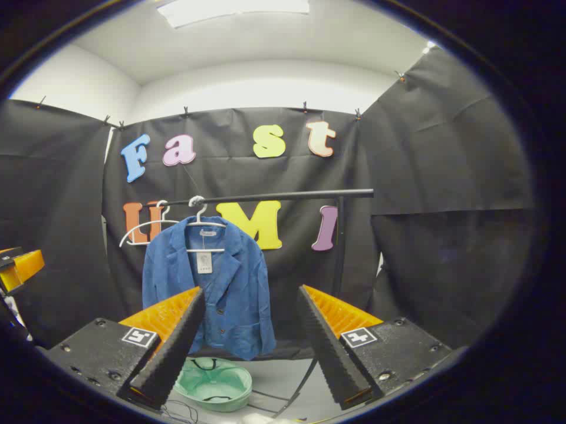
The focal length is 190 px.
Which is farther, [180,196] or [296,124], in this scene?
[296,124]

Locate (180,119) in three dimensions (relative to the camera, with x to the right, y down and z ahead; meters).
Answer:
(-0.652, -0.724, 0.988)

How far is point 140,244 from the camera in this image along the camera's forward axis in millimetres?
887

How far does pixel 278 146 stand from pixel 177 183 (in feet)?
2.149

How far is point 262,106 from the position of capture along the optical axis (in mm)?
1134

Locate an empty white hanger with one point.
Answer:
(146,227)

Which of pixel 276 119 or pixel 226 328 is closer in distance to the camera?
pixel 226 328

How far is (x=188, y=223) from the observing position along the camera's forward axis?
0.545 metres

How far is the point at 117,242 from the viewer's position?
855 millimetres

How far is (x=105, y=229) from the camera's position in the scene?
832 millimetres

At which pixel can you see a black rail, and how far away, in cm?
(279, 195), 42.6 cm

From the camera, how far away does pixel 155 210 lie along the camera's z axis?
925 millimetres

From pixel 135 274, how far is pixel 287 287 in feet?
3.223

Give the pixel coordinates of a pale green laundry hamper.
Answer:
(214, 383)

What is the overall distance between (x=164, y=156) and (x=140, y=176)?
0.701 feet

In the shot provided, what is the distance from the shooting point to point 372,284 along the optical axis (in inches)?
40.80

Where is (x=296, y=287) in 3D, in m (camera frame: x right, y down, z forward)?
(0.099, 0.515, 1.069)

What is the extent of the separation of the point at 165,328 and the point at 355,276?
1.172 m

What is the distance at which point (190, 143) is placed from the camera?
99.4cm

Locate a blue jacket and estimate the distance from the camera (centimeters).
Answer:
[210, 282], 57.0 centimeters
